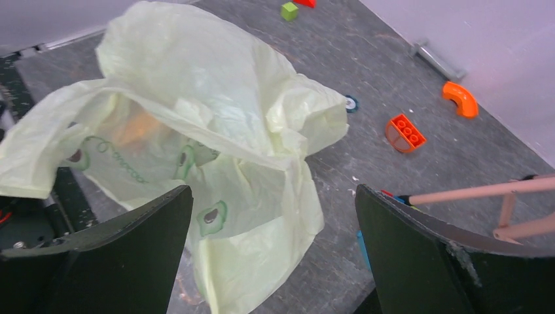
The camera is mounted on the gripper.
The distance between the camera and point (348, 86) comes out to 55.7 cm.
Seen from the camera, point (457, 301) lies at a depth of 6.7 cm.
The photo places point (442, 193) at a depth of 39.3 cm.
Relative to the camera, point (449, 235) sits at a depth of 8.1 cm.
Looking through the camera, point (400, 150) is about 49.4 cm away.
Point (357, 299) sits 38.4 cm from the camera.
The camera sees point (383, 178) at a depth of 47.4 cm.
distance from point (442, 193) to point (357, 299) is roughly 18.9 cm
